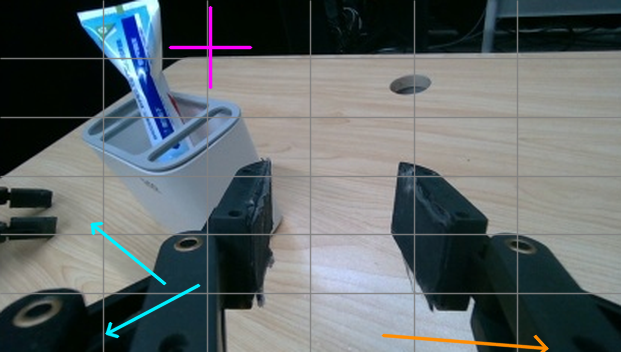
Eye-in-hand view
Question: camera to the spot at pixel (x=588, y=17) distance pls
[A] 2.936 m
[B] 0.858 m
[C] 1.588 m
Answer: [C] 1.588 m

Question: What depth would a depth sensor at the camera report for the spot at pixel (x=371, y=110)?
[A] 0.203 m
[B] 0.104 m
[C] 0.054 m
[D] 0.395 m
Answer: [D] 0.395 m

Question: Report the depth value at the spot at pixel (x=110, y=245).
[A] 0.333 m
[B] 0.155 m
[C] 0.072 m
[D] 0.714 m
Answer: [A] 0.333 m

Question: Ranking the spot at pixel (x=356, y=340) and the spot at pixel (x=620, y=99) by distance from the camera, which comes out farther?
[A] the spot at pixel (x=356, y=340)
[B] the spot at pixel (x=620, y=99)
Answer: [B] the spot at pixel (x=620, y=99)

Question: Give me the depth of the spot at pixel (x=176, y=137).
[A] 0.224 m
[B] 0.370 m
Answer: [A] 0.224 m

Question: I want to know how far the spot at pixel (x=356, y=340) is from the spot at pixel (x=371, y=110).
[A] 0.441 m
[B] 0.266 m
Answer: [B] 0.266 m

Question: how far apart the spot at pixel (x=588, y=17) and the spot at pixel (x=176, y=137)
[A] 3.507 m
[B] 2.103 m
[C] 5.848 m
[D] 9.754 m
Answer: [B] 2.103 m

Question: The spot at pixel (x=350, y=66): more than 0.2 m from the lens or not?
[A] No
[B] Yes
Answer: [B] Yes

